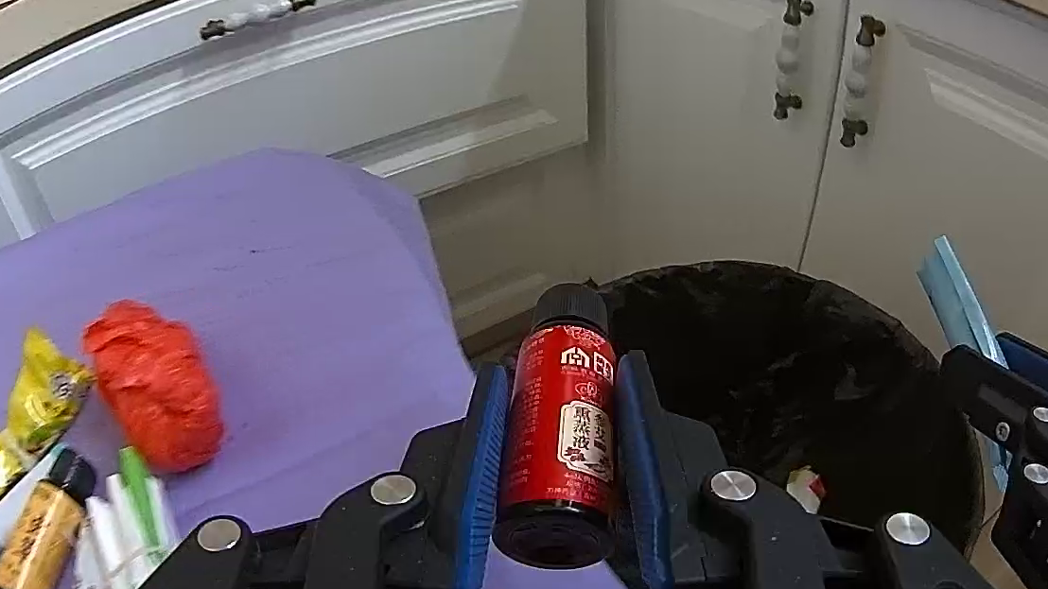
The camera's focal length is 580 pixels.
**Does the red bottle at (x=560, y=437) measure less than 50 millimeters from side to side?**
Yes.

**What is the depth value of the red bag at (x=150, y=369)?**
155 millimeters.

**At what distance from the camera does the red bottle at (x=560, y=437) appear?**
99 millimeters.

